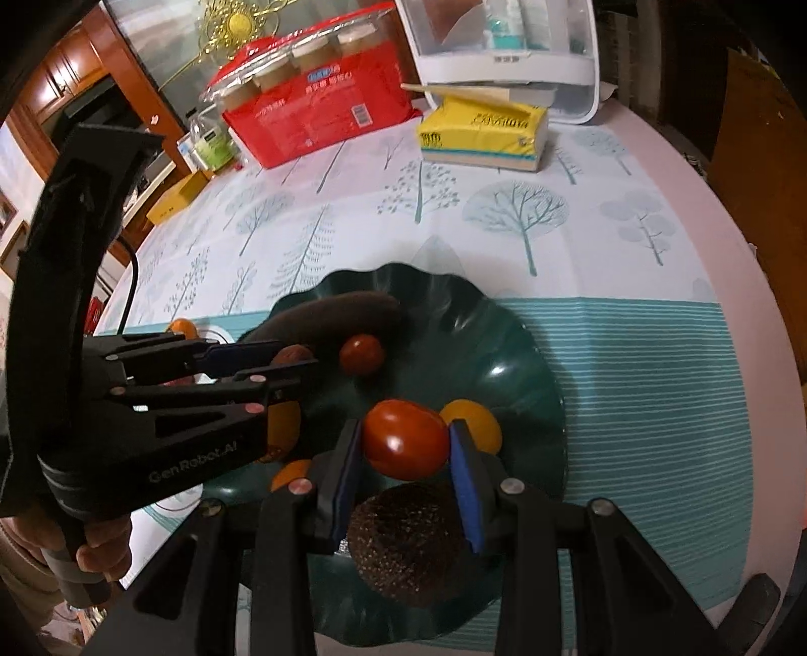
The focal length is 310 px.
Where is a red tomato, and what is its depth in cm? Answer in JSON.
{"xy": [406, 439], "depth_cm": 10.6}
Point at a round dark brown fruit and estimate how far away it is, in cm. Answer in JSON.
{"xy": [409, 545], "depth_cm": 9.6}
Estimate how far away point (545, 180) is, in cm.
25.4
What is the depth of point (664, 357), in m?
0.151
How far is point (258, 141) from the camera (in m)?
0.387
